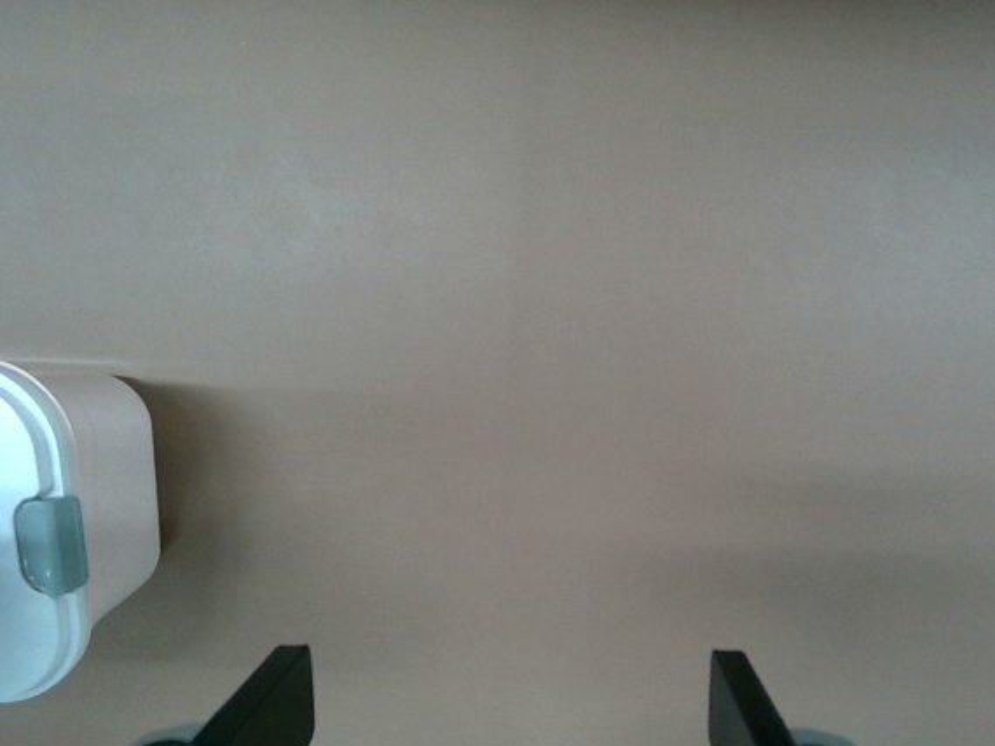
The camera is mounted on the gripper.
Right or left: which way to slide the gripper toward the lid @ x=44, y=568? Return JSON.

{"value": "left"}

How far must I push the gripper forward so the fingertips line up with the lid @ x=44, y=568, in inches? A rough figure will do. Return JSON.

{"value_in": 11}

